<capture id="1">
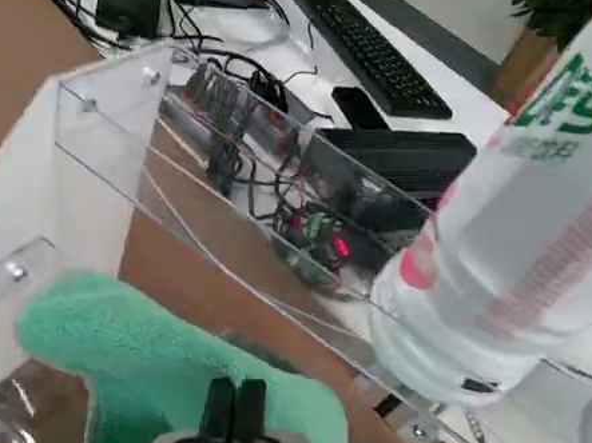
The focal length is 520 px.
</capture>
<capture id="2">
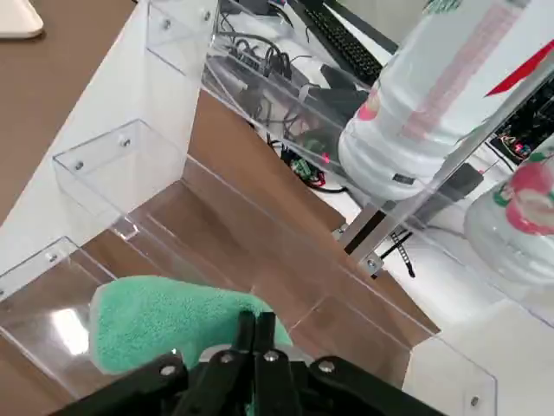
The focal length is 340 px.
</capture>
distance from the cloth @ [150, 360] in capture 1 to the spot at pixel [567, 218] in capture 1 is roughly 0.125 metres
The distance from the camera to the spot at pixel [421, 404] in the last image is 0.085 metres.
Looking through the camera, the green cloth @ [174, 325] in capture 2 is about 0.151 metres away.
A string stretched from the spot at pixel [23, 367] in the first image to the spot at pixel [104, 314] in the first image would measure 0.226 metres.
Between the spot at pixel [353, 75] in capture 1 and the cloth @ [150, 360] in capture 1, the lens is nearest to the cloth @ [150, 360] in capture 1.
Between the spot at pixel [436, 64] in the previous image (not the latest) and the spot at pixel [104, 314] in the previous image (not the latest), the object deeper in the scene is the spot at pixel [436, 64] in the previous image (not the latest).
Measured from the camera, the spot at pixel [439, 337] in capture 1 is 0.179 metres away.
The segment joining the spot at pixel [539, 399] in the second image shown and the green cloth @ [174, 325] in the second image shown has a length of 0.218 metres.
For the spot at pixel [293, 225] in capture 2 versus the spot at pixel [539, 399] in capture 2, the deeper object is the spot at pixel [293, 225] in capture 2.
